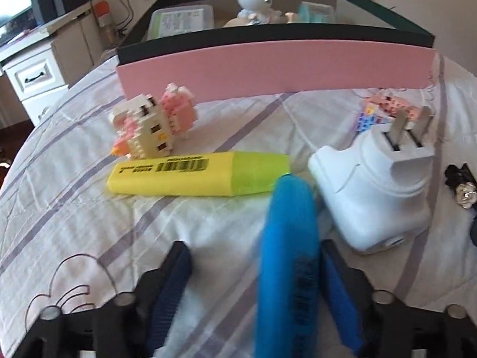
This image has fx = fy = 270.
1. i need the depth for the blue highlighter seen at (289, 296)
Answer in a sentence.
The blue highlighter seen at (289, 296) sits 3.3 inches from the camera.
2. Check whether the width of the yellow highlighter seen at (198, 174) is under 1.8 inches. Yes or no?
Yes
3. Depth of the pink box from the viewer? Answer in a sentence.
The camera depth at the pink box is 7.6 inches.
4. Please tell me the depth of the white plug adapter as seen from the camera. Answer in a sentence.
The white plug adapter appears at a camera distance of 3.8 inches.
